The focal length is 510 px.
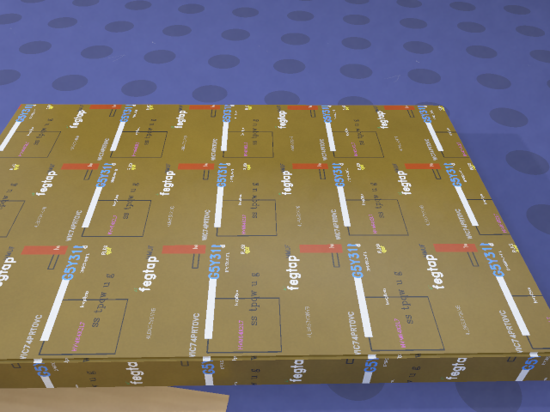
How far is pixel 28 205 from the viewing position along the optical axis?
22.5cm

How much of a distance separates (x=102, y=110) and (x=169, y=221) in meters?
0.10

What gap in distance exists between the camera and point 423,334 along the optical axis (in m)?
0.18

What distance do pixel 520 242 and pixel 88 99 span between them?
10.41 inches

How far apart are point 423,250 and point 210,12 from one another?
0.32 m

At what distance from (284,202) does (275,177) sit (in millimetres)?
18

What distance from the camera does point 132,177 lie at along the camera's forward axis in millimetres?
242

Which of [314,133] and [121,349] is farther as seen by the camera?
[314,133]

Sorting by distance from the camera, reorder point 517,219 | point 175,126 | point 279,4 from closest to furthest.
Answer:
1. point 517,219
2. point 175,126
3. point 279,4

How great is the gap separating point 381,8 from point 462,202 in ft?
0.93

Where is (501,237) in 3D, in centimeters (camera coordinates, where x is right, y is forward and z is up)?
(9.5, 21.6, -1.3)

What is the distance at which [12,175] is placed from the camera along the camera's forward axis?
9.49 inches

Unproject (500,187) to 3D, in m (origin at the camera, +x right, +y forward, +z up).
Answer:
(0.118, 0.269, 0.010)

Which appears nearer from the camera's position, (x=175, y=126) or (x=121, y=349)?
(x=121, y=349)

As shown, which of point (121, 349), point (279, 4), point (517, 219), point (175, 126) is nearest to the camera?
point (121, 349)

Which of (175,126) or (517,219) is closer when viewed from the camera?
(517,219)

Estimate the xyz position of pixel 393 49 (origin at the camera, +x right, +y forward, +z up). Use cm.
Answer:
(9.0, 39.3, 12.0)

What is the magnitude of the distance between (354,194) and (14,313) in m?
0.15

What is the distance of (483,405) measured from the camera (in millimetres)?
178

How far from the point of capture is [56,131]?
0.883 ft

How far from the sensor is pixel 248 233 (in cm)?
21.5

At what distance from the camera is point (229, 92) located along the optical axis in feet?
1.11

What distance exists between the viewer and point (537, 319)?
0.18 meters
